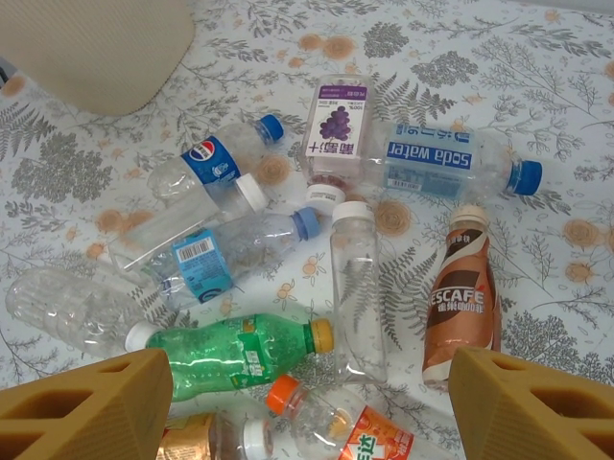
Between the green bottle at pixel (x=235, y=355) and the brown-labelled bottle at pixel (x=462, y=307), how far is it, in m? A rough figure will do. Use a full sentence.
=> The estimated distance from the green bottle at pixel (x=235, y=355) to the brown-labelled bottle at pixel (x=462, y=307) is 0.19 meters.
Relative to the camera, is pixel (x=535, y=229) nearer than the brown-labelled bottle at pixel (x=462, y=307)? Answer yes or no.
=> no
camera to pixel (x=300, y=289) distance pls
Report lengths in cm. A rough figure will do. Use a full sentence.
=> The distance from the camera to pixel (x=300, y=289) is 38 centimeters.
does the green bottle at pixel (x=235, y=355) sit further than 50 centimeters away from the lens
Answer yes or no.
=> no
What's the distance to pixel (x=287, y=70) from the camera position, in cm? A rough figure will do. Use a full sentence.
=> From the lens, pixel (x=287, y=70) is about 49 centimeters away.
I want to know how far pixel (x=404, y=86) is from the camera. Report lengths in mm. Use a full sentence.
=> Along the camera's viewing axis, pixel (x=404, y=86) is 450 millimeters out.
